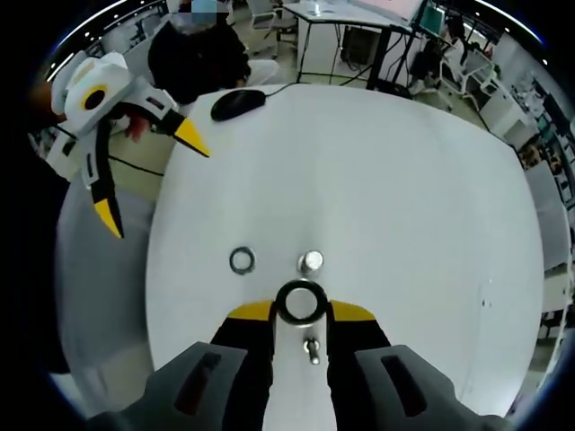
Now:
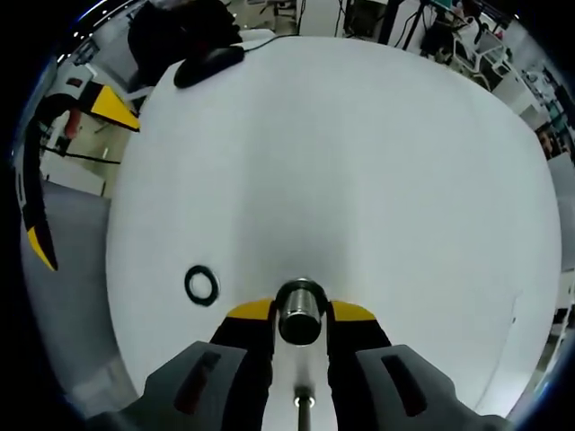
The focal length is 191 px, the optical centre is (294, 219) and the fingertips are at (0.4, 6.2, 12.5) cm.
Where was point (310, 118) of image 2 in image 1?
[313, 155]
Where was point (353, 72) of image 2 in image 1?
[346, 117]
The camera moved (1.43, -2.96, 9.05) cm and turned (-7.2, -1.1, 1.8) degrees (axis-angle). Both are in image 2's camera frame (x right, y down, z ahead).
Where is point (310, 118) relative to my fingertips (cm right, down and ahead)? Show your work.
In image 1: (313, 155)
Lens distortion: small
With the camera's turn undone = (313, 155) rotated by (7.2, 1.1, -1.8) degrees = (315, 126)
Shift in y = 126 − 118 = 8 px, too small to triangulate
Depth by eye ≈ 16.4 cm
Right of the camera ≈ 1.6 cm
Down from the camera ≈ -9.6 cm
Offset = (right, down, depth) − fingertips = (1.6, -9.6, 16.4) − (0.4, 6.2, 12.5) = (1.2, -15.8, 3.9) cm
If I closed now, would that point be between the fingertips? no
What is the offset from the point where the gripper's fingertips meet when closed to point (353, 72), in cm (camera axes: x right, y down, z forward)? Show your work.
In image 1: (346, 117)
Lens distortion: too large to triangulate
Depth by eye ≈ 17.8 cm
Right of the camera ≈ 7.5 cm
Down from the camera ≈ -18.5 cm
Offset = (right, down, depth) − fingertips = (7.5, -18.5, 17.8) − (0.4, 6.2, 12.5) = (7.1, -24.7, 5.3) cm
If I closed now, would that point be between the fingertips? no
